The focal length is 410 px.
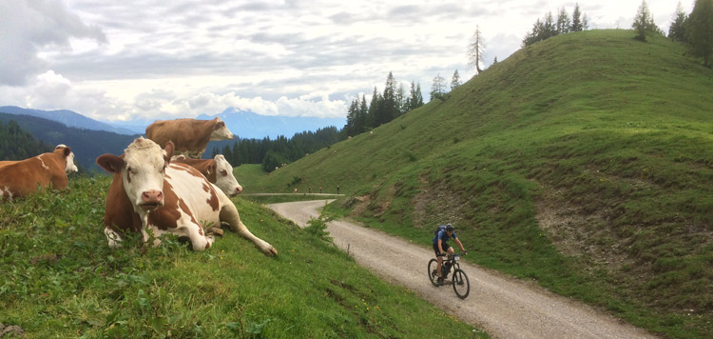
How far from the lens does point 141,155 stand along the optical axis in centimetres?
634

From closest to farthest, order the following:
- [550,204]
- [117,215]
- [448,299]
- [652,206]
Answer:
[117,215], [448,299], [652,206], [550,204]

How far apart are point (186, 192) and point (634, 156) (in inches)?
987

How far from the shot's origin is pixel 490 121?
5262cm

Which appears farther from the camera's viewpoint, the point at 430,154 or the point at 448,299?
the point at 430,154

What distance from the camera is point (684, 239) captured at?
16.6 metres

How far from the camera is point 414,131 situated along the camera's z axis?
213 feet

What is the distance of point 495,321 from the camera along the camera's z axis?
13938mm

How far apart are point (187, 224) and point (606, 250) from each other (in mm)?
18302

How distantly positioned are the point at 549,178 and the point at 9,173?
26867 millimetres

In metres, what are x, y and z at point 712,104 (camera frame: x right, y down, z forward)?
(37.71, -6.90, 43.53)

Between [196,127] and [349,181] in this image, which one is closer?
[196,127]

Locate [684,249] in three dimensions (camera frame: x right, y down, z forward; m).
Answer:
(12.79, 3.13, 16.00)

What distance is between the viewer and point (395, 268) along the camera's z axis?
20.6 meters

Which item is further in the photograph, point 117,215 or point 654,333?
point 654,333

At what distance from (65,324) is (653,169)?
2596cm

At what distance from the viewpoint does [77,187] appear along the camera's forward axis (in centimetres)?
1123

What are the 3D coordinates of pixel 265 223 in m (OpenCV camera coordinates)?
(-3.54, 2.09, 16.03)

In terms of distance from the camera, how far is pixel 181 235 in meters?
6.93

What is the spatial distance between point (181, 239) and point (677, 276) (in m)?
17.0

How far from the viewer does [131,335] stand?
3.74m

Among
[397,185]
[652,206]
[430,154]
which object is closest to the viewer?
[652,206]

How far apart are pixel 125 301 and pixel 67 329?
0.53 metres
